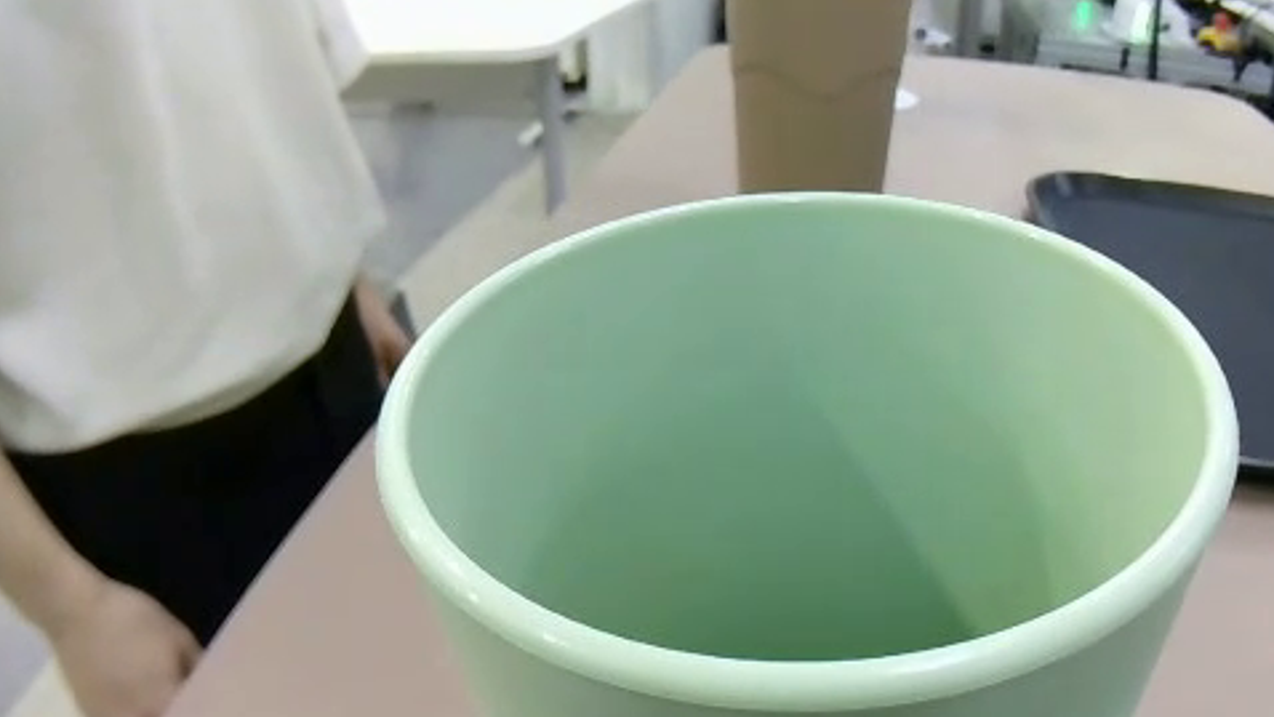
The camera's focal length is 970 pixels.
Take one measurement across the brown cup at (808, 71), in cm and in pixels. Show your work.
True span ≈ 7.4 cm
Opposite edges: (734, 71), (899, 71)
Span in pixels = 899 - 734 = 165 px
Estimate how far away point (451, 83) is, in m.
1.128
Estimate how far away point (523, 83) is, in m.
1.200
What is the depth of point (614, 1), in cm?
133.6
